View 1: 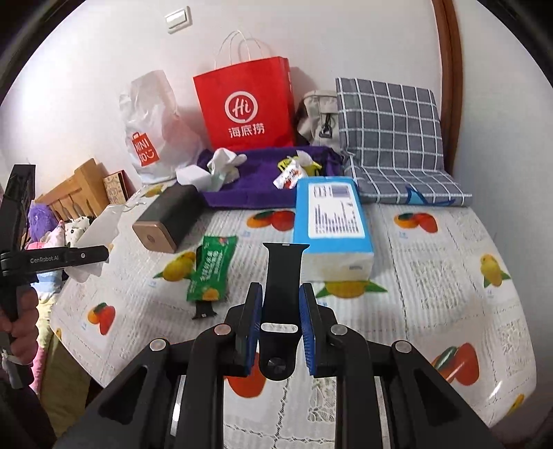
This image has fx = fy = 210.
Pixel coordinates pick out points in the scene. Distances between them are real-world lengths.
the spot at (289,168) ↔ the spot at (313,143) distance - 143 millimetres
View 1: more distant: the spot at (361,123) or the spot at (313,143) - the spot at (313,143)
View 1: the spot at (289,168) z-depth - 416 millimetres
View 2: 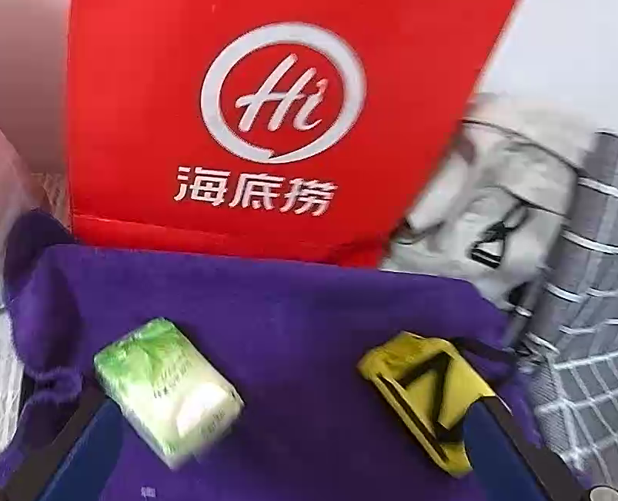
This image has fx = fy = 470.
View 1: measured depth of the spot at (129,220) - 435 millimetres
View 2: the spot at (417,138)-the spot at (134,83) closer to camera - the spot at (134,83)
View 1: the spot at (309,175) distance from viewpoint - 397 millimetres
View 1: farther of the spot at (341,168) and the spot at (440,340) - the spot at (341,168)
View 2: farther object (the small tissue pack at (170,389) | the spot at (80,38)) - the small tissue pack at (170,389)
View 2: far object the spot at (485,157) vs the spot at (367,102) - the spot at (485,157)
